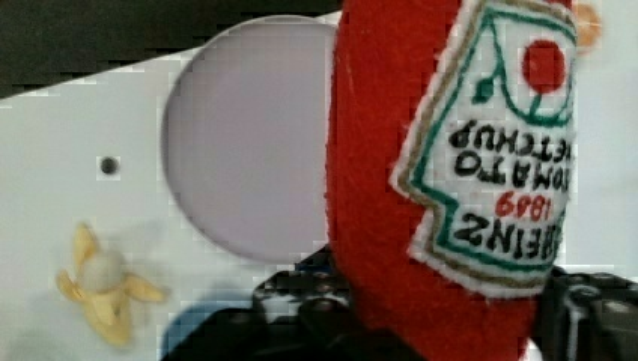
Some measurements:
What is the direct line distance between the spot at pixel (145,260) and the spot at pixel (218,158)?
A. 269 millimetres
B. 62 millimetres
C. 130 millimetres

C. 130 millimetres

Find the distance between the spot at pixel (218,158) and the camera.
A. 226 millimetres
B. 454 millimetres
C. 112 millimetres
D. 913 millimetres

B. 454 millimetres

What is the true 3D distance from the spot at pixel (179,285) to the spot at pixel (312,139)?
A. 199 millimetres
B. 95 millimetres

A. 199 millimetres

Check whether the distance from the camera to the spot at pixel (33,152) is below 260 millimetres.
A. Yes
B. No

B. No

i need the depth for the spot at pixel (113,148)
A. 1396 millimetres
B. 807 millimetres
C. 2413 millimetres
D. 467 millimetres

D. 467 millimetres

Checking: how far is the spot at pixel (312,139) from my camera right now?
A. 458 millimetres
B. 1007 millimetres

A. 458 millimetres

